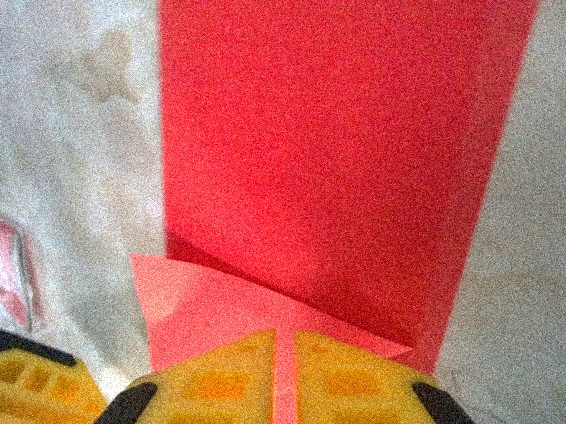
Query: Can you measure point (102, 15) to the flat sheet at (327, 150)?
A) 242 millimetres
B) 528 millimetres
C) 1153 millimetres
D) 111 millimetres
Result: D)
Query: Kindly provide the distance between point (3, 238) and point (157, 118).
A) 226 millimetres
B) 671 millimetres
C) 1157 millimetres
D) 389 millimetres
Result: A)
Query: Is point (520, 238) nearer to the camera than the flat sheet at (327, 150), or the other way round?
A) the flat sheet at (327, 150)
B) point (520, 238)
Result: B)
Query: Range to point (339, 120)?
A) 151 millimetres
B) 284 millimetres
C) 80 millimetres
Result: C)
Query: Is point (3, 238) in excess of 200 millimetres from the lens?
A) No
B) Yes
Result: B)
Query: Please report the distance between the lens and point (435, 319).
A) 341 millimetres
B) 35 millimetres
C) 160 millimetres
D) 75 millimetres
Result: D)
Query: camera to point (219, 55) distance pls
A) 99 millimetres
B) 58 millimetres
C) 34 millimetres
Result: A)
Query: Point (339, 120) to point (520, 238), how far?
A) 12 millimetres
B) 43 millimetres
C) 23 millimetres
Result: B)
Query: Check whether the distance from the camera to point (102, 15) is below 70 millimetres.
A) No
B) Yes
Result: A)
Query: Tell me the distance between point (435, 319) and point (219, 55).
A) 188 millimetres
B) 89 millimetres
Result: B)
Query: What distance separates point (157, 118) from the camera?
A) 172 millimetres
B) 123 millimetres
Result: B)
